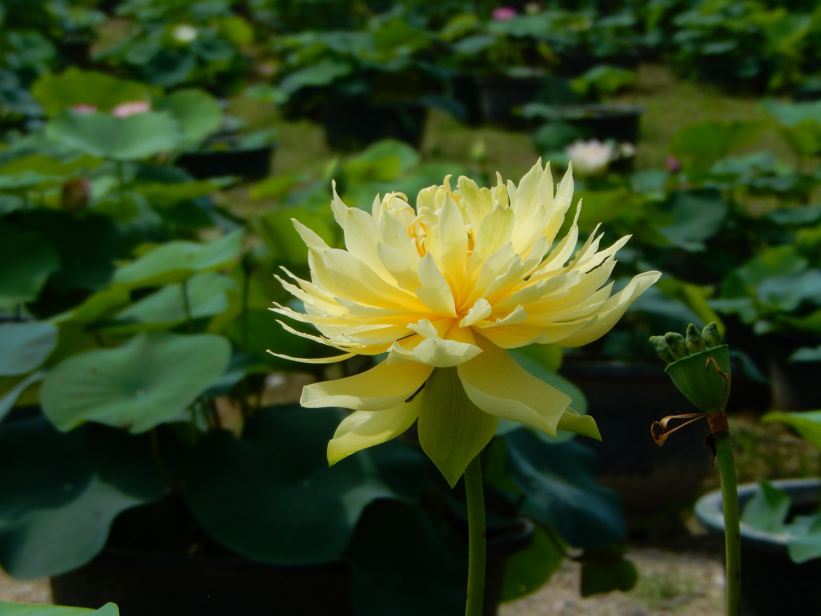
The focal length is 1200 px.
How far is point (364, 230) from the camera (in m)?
0.612
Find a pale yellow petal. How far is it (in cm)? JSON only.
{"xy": [369, 388], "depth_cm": 60.8}
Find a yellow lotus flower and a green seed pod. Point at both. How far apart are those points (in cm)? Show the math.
Yellow lotus flower: pixel (455, 311), depth ~ 60.9 cm
Green seed pod: pixel (704, 378), depth ~ 55.9 cm
Offset across the image ~ 11.8 cm
Depth offset = 60.9 - 55.9 = 5.0 cm
Distance = sqrt(offset across the image**2 + depth offset**2) = sqrt(11.8**2 + 5.0**2) = 12.8 cm
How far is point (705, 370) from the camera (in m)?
0.557
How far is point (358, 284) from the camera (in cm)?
60.3
